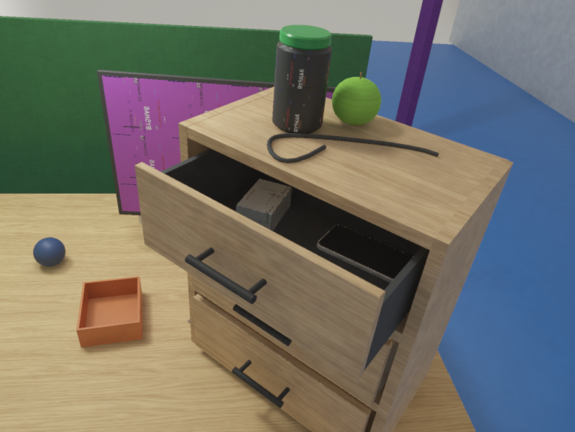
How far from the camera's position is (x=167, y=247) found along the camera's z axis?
0.64 meters

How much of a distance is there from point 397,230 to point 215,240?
8.41 inches

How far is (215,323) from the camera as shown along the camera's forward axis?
82.2cm

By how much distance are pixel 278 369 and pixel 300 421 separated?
10.8cm

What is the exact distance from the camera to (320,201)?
76.9cm

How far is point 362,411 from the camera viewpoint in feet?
2.21

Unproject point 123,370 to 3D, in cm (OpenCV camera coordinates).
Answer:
(-30.5, 28.7, 86.9)

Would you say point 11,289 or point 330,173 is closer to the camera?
point 330,173

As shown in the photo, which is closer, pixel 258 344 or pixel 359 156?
pixel 359 156

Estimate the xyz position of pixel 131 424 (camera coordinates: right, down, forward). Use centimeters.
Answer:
(-26.3, 35.0, 78.5)

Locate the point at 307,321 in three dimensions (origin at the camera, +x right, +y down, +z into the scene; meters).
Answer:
(0.023, 0.117, 0.519)

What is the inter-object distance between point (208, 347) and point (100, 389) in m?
0.20

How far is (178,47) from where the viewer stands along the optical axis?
1337mm

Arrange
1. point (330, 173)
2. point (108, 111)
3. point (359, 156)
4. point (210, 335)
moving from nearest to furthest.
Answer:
point (330, 173) < point (359, 156) < point (210, 335) < point (108, 111)

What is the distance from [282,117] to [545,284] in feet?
6.35

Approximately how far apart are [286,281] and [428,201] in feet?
0.63

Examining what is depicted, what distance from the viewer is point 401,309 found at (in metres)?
0.56

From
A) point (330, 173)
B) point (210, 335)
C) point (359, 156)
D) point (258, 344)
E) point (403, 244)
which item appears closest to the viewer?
point (330, 173)

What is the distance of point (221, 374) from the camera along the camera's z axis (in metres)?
0.88

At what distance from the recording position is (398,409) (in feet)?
2.44

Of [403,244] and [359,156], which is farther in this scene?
[403,244]

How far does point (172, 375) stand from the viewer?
0.87 metres

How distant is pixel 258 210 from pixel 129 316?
17.75 inches
